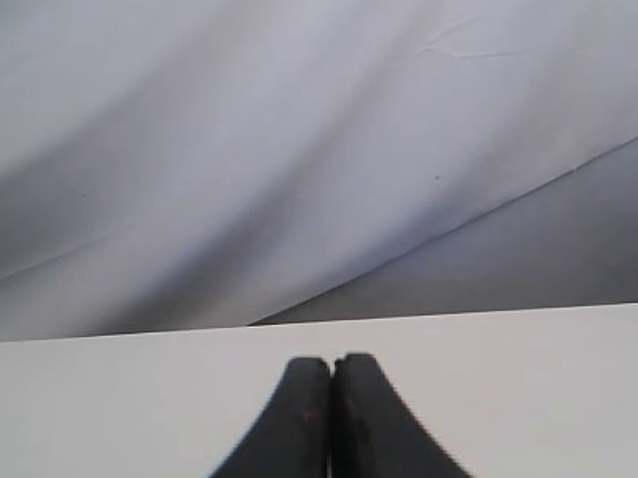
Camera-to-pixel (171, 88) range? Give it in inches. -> 35.6 inches.
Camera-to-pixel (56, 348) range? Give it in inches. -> 27.1 inches.
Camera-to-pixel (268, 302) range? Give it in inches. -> 39.4 inches.
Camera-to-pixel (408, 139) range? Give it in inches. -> 37.3 inches.
